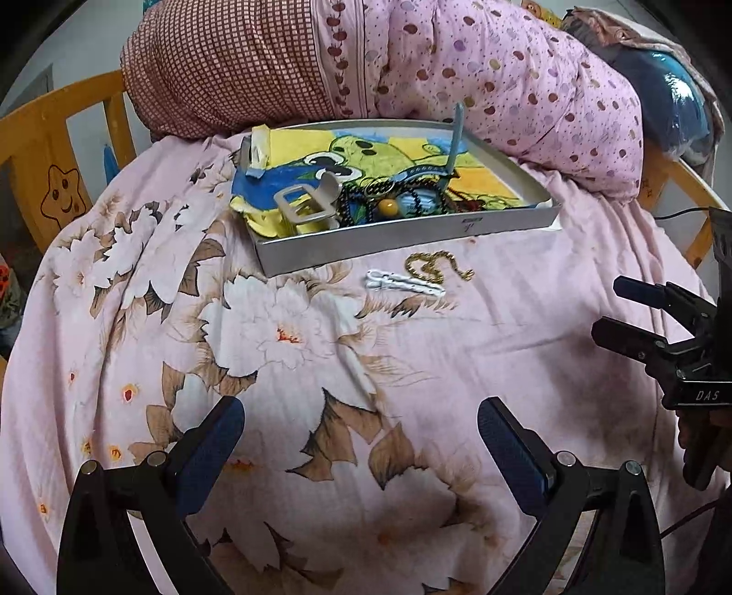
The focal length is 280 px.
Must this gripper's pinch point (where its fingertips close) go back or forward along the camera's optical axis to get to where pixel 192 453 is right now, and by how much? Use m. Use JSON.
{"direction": "back", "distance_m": 0.064}

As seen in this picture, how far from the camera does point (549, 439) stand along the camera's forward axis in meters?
0.13

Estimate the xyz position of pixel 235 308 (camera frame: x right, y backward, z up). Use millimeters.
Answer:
(-83, -172, 6)

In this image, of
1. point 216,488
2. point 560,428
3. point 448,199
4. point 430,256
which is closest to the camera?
point 216,488

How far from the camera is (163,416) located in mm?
119

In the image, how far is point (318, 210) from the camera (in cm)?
21.2

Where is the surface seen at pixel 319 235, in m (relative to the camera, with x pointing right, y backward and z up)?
(-0.029, -0.187, 0.057)

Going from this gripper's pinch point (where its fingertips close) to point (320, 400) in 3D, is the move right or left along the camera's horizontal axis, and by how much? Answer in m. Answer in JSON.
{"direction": "left", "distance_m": 0.021}

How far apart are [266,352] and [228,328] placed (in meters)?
0.03

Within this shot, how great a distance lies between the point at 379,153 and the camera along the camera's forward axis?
337 mm

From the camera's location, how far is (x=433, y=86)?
0.998ft

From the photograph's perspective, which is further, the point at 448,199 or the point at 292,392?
the point at 448,199

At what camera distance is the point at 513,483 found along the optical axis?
0.07 meters

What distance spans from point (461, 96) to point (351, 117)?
0.622 ft

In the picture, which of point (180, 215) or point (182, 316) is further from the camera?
point (180, 215)

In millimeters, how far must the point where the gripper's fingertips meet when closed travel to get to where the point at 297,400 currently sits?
36

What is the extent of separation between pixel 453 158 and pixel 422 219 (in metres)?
0.08

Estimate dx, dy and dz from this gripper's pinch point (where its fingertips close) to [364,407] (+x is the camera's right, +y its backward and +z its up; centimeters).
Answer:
(0.2, -1.3, -1.2)

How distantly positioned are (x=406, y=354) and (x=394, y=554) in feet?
0.37

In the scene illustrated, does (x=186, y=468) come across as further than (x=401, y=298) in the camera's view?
No

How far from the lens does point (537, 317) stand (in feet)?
0.63

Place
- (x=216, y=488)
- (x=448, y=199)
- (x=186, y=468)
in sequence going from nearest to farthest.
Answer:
(x=186, y=468), (x=216, y=488), (x=448, y=199)

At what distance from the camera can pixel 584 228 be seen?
296 mm

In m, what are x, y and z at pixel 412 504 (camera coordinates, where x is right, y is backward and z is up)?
(0.024, -0.112, -0.089)

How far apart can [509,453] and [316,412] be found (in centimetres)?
9.5

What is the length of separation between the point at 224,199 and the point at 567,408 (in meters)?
0.34

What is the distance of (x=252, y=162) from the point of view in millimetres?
292
